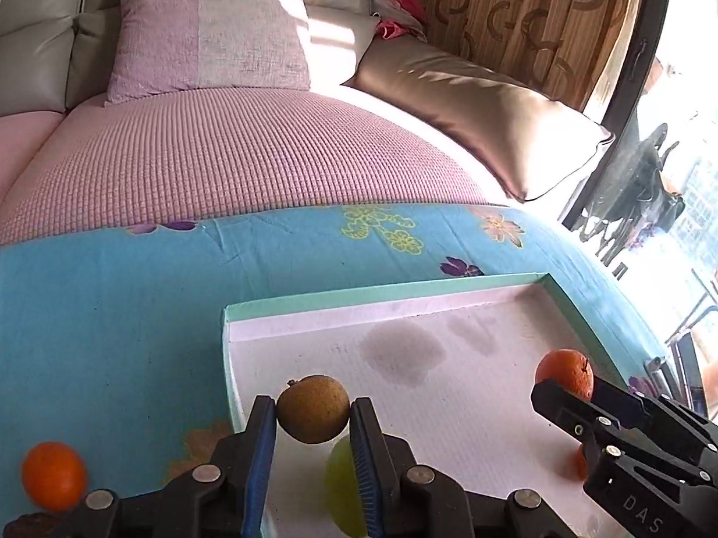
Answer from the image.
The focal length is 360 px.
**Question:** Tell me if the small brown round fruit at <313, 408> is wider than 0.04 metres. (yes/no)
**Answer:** no

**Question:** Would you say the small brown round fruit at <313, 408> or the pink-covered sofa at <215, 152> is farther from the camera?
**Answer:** the pink-covered sofa

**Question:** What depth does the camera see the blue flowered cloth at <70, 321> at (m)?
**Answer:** about 0.197 metres

